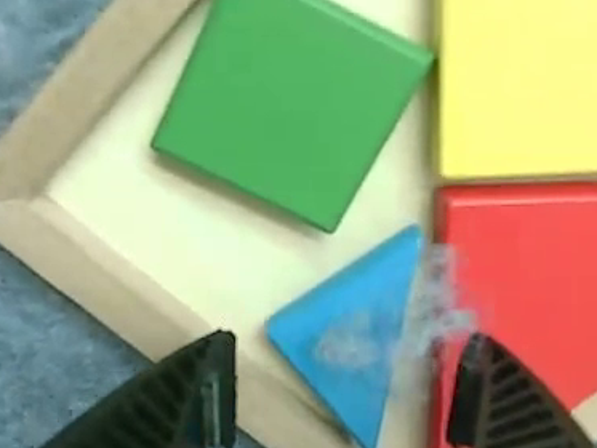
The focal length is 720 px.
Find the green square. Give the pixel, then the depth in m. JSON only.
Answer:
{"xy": [295, 92], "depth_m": 0.118}

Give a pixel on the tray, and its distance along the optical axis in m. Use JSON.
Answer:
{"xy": [124, 50], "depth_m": 0.119}

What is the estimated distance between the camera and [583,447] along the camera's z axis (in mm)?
94

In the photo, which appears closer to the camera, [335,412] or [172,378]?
[172,378]

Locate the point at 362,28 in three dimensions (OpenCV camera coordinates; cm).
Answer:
(1.0, -3.1, 11.5)

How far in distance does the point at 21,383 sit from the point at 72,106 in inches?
2.49

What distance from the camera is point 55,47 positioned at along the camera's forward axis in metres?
0.13

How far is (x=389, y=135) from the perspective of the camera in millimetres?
121

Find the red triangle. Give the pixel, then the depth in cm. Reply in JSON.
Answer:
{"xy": [584, 268], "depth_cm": 12.9}

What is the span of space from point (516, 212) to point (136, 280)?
7.0cm

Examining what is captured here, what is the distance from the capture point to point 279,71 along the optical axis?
0.384ft

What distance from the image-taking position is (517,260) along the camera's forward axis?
0.13 metres

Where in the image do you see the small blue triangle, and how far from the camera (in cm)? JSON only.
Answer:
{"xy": [352, 332], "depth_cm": 12.8}

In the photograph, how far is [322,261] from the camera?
13.7cm

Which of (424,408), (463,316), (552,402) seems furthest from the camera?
(424,408)

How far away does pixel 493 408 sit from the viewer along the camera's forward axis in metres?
0.10

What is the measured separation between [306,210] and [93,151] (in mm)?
40

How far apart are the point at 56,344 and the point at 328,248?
5.9 cm

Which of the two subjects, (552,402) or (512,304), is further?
(512,304)

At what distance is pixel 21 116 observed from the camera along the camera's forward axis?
121 millimetres

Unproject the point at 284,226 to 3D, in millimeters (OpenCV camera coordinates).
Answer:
(-3, 0, 135)
